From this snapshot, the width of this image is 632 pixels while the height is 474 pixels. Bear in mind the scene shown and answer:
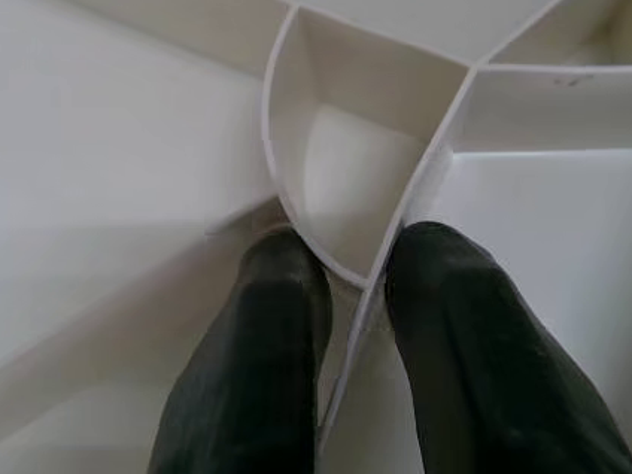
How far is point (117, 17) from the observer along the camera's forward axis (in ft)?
0.45

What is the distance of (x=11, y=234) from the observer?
125mm

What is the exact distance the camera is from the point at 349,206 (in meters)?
0.11

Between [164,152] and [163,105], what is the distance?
0.01m

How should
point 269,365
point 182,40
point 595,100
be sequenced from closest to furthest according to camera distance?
1. point 269,365
2. point 595,100
3. point 182,40

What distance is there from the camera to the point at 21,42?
0.458 ft

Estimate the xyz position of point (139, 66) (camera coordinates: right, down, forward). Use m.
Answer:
(-0.039, -0.038, 0.132)

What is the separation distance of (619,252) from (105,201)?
0.322 feet

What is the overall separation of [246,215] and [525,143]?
0.05 m

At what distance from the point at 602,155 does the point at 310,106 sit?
0.06 m

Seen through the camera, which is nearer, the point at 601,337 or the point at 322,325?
the point at 322,325

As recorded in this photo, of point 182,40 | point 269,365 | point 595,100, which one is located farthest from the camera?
point 182,40

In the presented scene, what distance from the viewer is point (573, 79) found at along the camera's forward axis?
0.10 metres

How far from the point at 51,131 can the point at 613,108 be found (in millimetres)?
112

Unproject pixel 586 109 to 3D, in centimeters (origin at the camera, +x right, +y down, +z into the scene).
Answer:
(4.5, -2.2, 10.2)

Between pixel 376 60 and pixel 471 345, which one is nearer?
pixel 471 345

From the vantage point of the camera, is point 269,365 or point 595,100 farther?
point 595,100

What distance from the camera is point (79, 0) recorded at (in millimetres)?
138

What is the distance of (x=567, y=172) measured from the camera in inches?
4.45

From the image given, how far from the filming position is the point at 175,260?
115 millimetres

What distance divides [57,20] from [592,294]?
0.13 metres

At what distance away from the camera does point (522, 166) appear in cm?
11.4

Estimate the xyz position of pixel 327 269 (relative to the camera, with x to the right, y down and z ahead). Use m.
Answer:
(0.002, 0.005, 0.092)
